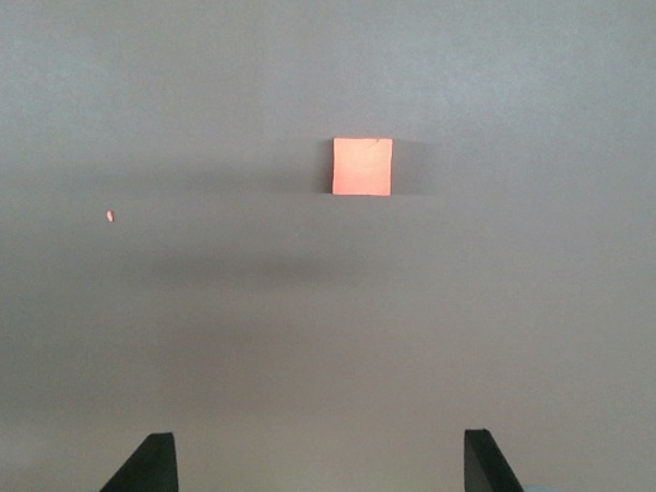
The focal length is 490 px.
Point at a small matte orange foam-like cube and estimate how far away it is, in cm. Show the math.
Location: (363, 159)
Edges: (334, 165), (390, 167)
Size in pixels = sqrt((390 - 334)**2 + (167 - 165)**2) = 56 px
Actual size ~ 5.9 cm
Depth = focal length * actual size / size in pixels = 490 * 5.9 / 56 = 51.6 cm
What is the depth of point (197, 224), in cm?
60.9
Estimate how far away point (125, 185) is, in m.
0.599
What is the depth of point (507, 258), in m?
0.600
